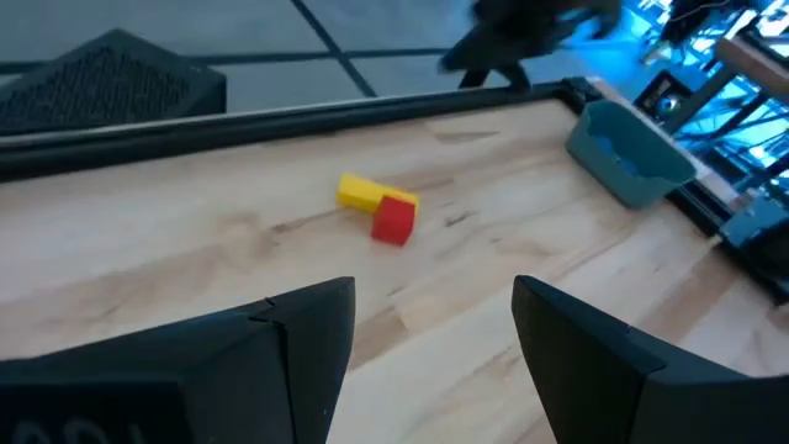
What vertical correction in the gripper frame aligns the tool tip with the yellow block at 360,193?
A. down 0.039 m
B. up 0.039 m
A
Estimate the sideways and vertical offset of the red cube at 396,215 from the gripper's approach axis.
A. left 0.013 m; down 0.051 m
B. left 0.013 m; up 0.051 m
A
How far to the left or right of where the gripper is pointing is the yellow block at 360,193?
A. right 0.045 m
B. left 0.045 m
B
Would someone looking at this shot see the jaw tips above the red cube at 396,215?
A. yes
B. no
B
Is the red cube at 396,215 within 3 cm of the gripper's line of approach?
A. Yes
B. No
B
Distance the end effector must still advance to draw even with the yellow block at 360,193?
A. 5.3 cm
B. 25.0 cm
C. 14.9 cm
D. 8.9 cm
B
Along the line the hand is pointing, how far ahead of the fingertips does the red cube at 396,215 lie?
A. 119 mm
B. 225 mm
B
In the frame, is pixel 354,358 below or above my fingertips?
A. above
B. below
B
